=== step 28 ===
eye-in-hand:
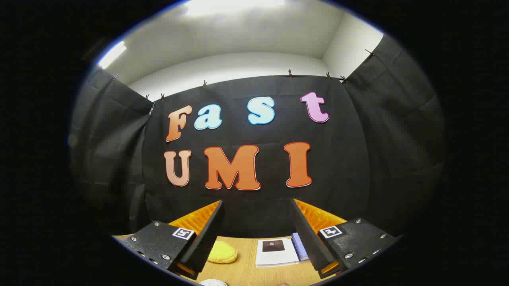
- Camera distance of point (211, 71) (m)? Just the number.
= 1.831
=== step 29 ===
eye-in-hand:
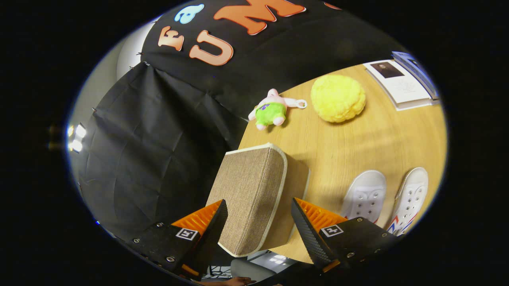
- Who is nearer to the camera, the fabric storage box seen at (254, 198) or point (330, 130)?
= fabric storage box seen at (254, 198)
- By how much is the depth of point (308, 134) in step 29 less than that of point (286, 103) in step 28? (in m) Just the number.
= 0.630
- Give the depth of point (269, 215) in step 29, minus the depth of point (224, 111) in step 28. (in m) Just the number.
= -0.837
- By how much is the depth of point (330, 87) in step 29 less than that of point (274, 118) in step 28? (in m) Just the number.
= 0.714
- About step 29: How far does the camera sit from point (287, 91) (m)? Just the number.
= 0.692
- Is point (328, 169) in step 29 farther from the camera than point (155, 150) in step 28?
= no
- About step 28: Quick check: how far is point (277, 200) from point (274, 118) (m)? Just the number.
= 0.700
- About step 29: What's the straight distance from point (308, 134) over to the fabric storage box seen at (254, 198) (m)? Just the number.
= 0.318
